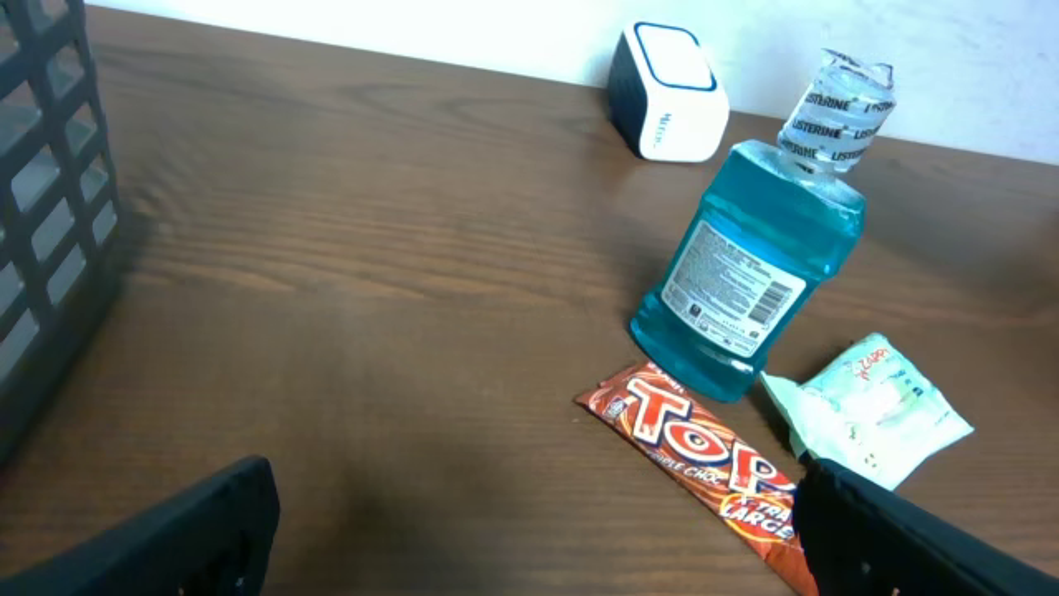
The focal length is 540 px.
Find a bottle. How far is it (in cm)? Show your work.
Position in the image: (778, 224)
Edges: (715, 180), (843, 261)
Apparent size = √((843 - 715)² + (261 - 180)²) = 151 px
True size ≈ 6.7 cm
Depth = focal length · true size / apparent size = 540 · 6.7 / 151 = 24.0 cm
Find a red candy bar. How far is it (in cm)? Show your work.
Position in the image: (637, 403)
Edges: (696, 496), (743, 442)
Apparent size = √((743 - 696)² + (496 - 442)²) = 72 px
True size ≈ 3.5 cm
Depth = focal length · true size / apparent size = 540 · 3.5 / 72 = 26.2 cm
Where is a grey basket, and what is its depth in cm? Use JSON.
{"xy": [57, 168], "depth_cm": 19.5}
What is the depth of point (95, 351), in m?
0.24
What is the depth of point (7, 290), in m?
0.17
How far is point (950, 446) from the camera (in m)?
0.33
